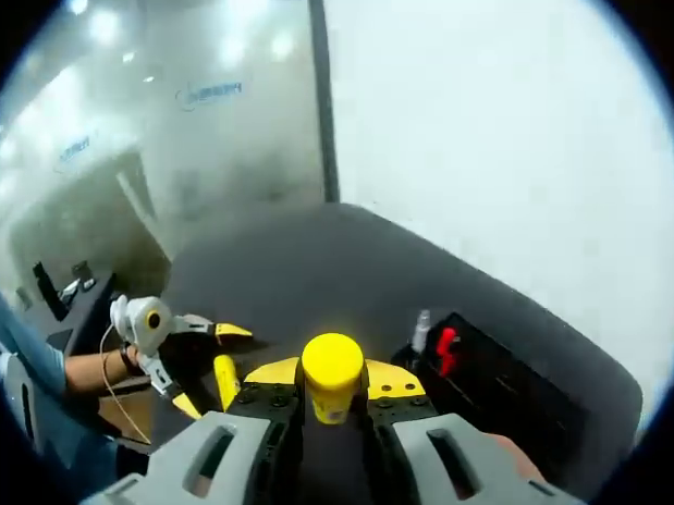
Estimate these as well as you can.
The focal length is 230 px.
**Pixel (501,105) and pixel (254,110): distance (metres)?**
0.789 meters

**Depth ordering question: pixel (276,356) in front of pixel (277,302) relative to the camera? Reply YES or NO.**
YES

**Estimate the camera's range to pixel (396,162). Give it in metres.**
0.607 meters

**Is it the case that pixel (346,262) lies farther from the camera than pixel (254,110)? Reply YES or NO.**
NO

